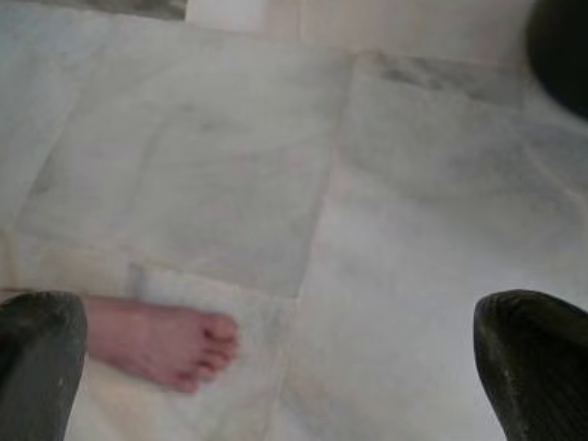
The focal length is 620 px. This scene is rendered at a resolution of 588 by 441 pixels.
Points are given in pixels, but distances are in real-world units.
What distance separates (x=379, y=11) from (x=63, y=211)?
47.3cm

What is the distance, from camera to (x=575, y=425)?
0.247 feet

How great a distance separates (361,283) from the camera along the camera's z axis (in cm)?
69.3

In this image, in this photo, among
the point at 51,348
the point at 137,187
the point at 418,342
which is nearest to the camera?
the point at 51,348

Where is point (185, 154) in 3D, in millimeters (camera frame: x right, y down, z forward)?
(-136, -81, 769)

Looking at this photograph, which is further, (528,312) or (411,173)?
(411,173)

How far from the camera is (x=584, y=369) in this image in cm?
7.4

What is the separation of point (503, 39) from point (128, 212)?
19.64 inches

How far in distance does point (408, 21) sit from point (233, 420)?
1.731 feet

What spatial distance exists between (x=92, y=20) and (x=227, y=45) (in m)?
0.197

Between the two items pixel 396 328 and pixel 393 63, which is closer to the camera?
pixel 396 328

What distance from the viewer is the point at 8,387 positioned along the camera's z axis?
64 millimetres

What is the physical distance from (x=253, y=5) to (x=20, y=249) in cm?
43.6

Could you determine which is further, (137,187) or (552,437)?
(137,187)

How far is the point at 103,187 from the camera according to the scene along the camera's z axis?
771mm

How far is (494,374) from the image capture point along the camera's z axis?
0.322ft

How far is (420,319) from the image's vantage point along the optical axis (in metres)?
0.675

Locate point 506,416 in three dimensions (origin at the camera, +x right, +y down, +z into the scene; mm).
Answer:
(32, 30, 95)

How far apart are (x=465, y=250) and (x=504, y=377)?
621mm

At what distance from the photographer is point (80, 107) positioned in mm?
810

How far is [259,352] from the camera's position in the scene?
67.9 cm

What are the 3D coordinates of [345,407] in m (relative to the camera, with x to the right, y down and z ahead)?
(0.053, 0.199, 0.652)

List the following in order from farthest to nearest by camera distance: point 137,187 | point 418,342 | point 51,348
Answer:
point 137,187 → point 418,342 → point 51,348
